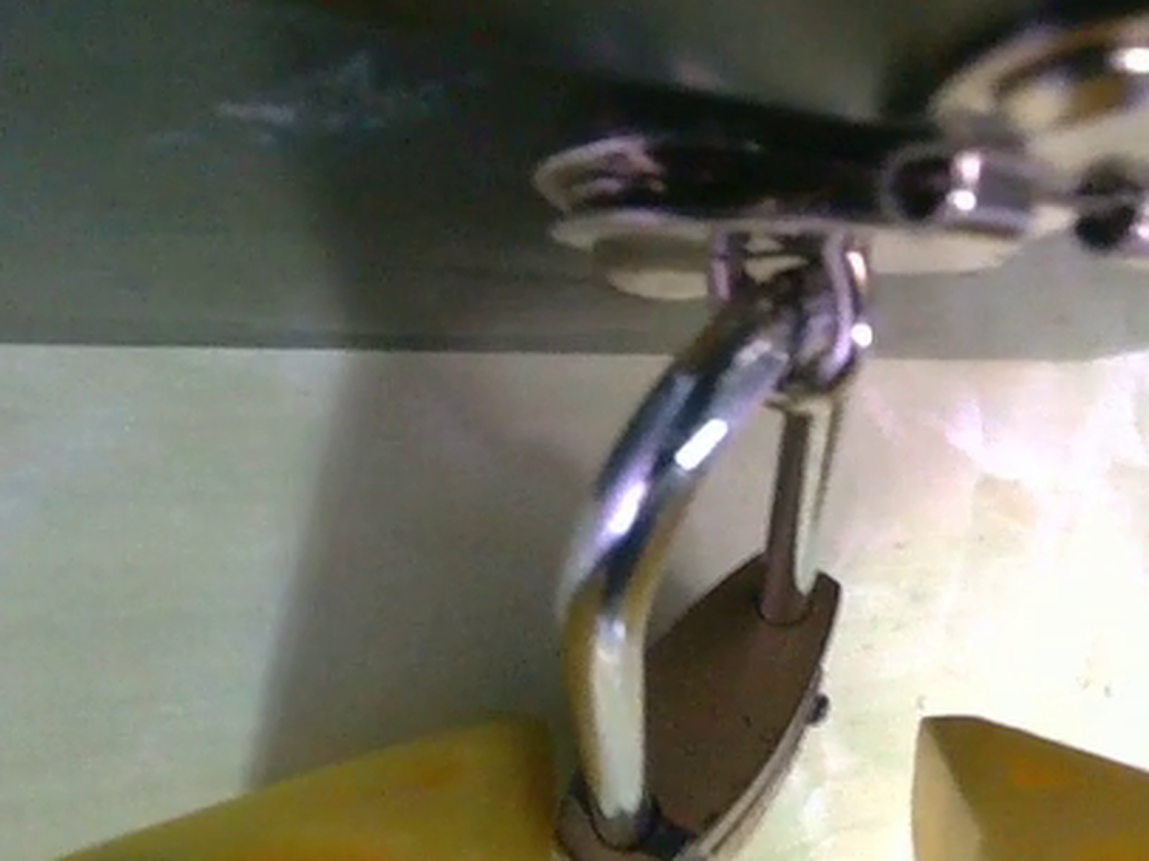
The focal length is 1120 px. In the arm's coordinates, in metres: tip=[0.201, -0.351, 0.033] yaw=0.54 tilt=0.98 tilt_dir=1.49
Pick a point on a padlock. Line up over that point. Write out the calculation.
Padlock: at (697, 726)
Going straight down, the gripper lands at: (722, 700)
Gap right in the picture: about -0.002 m
Gap up in the picture: about -0.002 m
Picture right, in the arm's axes = (cos(yaw), sin(yaw)) = (cos(0.54), sin(0.54)) = (0.858, 0.514)
Picture up, in the arm's axes = (-sin(yaw), cos(yaw)) = (-0.514, 0.858)
Move = gap right * picture right + gap up * picture up = -0.002 * (0.858, 0.514) + (-0.002) * (-0.514, 0.858) = (-0.001, -0.003) m
Goal = tip + move = (0.201, -0.351) + (-0.001, -0.003) = (0.200, -0.354) m
Distance to move = sqrt((-0.001)^2 + (-0.003)^2) = 0.003 m
Lined up to begin with (within 0.02 m)? 0.003 < 0.02, so yes
